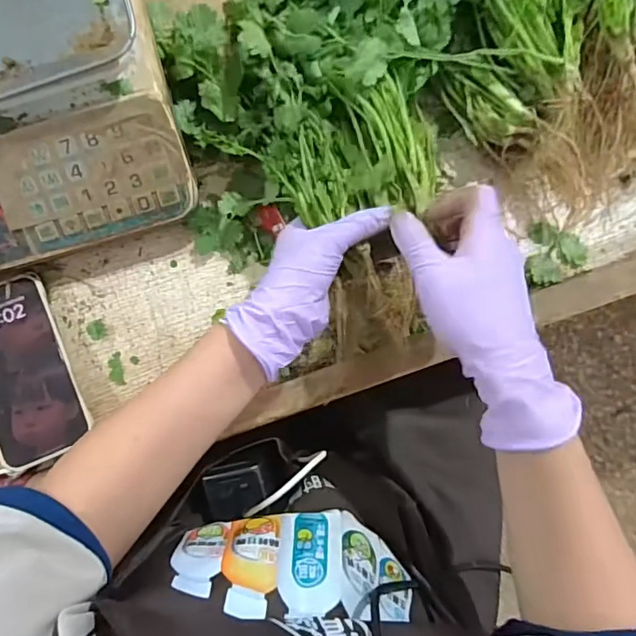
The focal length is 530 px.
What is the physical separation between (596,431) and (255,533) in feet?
3.057

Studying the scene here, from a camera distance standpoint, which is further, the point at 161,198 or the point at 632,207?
the point at 632,207

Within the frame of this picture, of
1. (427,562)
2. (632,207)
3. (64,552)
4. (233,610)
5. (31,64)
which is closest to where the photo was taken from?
(64,552)

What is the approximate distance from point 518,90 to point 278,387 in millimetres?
318

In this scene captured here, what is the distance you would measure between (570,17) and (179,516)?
20.44 inches

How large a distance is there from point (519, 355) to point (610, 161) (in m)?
0.261

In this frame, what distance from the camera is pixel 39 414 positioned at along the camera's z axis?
1.383 ft

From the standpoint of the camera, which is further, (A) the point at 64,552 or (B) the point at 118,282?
(B) the point at 118,282

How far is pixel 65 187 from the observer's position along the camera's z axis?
1.338ft

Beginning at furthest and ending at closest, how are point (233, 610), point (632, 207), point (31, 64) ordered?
point (632, 207), point (31, 64), point (233, 610)

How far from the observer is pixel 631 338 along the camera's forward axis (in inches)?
45.04

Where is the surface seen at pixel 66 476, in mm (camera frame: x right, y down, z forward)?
(-164, 102, 312)

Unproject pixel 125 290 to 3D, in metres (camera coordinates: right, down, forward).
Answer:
(-0.184, -0.025, 0.469)

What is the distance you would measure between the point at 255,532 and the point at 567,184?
378mm

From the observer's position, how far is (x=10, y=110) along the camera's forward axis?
0.392m

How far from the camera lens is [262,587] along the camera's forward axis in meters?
0.336

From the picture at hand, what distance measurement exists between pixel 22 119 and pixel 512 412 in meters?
0.410

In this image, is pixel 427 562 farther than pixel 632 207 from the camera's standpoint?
No

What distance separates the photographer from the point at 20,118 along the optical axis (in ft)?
1.285

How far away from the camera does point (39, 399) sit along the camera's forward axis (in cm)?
42.6

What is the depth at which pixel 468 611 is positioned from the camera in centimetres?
46.8

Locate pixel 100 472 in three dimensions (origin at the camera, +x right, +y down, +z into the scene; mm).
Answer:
(-142, 99, 315)

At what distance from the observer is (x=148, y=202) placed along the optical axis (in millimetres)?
429
